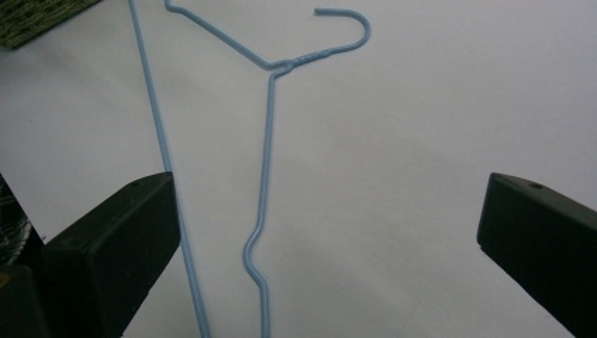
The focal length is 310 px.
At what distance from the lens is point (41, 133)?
0.823 feet

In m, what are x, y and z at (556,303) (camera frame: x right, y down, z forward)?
(0.059, 0.031, 0.070)

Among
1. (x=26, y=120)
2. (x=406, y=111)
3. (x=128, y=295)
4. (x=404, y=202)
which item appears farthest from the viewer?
(x=26, y=120)

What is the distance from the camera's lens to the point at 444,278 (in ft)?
0.575

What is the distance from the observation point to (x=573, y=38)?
0.801 ft

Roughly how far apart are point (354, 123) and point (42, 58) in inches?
11.81

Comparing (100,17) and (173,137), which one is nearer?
(173,137)

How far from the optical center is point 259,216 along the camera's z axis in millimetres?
201

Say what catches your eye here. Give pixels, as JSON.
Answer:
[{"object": "hanger", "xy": [268, 155]}]

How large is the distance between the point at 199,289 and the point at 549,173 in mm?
234

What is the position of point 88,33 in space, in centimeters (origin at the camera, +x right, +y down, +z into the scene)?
(-20.8, -13.4, 30.1)

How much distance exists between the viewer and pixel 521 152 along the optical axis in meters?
0.205

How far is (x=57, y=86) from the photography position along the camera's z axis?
0.273 meters

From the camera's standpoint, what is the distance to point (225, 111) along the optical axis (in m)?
0.244

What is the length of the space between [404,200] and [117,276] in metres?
0.172

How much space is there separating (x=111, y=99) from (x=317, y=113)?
17.7 cm

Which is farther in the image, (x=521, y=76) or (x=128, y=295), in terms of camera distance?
(x=521, y=76)

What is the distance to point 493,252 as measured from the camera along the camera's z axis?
0.286 ft
